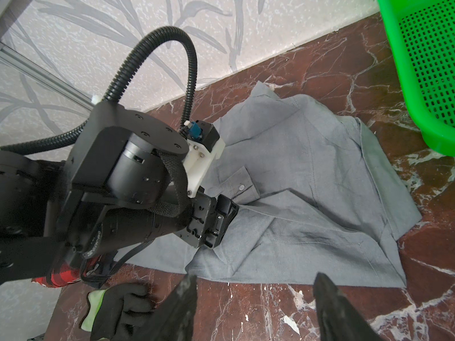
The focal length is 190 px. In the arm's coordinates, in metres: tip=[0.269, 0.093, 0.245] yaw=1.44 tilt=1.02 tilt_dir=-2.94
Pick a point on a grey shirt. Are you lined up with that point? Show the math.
Grey shirt: pixel (327, 177)
Going straight down, the gripper lands at: (326, 277)
Gap right in the image ≈ 0.029 m
Gap up in the image ≈ 0.136 m
Image right, in the arm's axes = (cos(yaw), sin(yaw)) = (cos(1.44), sin(1.44)) = (0.130, 0.991)
Image up, in the arm's axes = (-sin(yaw), cos(yaw)) = (-0.991, 0.130)
Move = gap right × image right + gap up × image up = 0.029 × (0.130, 0.991) + 0.136 × (-0.991, 0.130) = (-0.131, 0.046) m
New position = tip + move = (0.269, 0.093) + (-0.131, 0.046) = (0.138, 0.139) m
Distance to move = √((-0.131)² + 0.046²) = 0.139 m
Lined up (within 0.02 m)? 0.139 ≥ 0.02, so no
